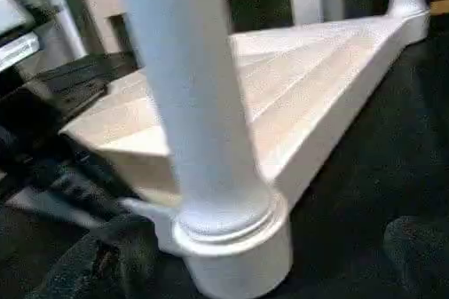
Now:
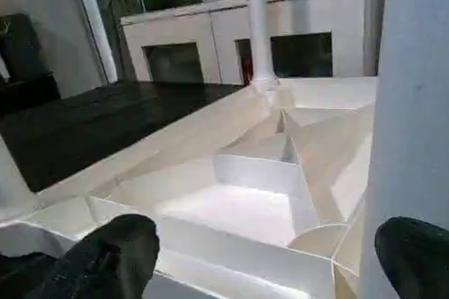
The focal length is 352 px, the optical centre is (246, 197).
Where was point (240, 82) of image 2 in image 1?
hidden
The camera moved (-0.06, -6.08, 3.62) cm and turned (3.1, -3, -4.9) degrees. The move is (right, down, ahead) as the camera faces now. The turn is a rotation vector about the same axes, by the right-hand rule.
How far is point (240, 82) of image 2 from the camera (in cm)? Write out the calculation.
In image 1: hidden, so can't triangulate
Estimated depth ≈ 91.4 cm
